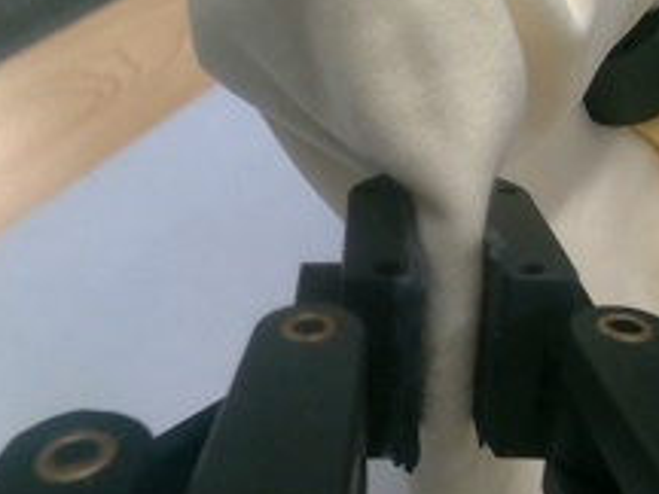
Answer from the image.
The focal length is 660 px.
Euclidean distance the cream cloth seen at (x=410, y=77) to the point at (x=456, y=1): 1.2 centimeters
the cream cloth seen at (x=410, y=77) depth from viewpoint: 9.2 centimeters
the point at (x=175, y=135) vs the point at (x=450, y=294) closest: The point at (x=450, y=294)
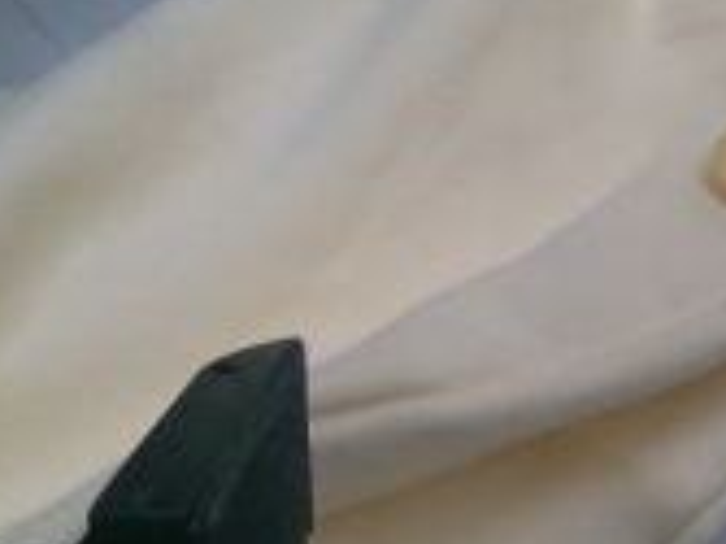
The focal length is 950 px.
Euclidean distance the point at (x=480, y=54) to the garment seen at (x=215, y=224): 6.1 centimeters
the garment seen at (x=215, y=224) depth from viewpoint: 17.2 centimeters
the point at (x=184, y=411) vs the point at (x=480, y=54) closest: The point at (x=184, y=411)
